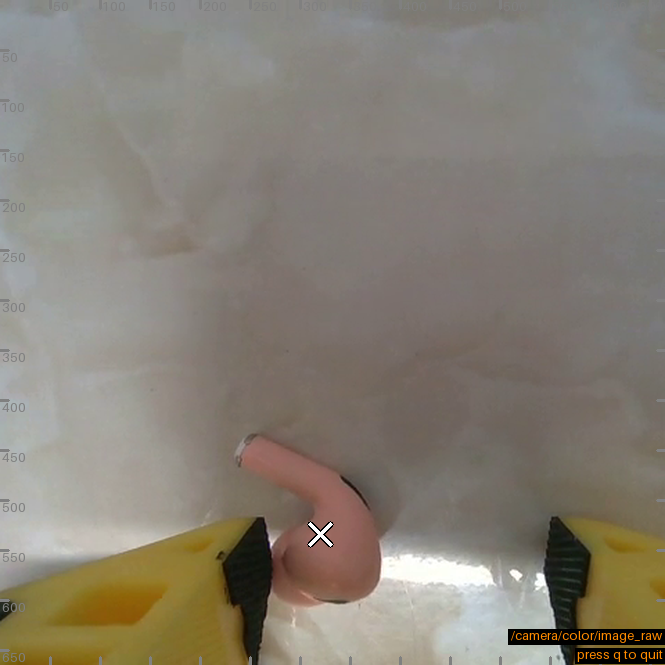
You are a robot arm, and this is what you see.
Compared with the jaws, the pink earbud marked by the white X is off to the left.
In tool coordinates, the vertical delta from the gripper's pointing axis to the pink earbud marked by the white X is 3 mm up.
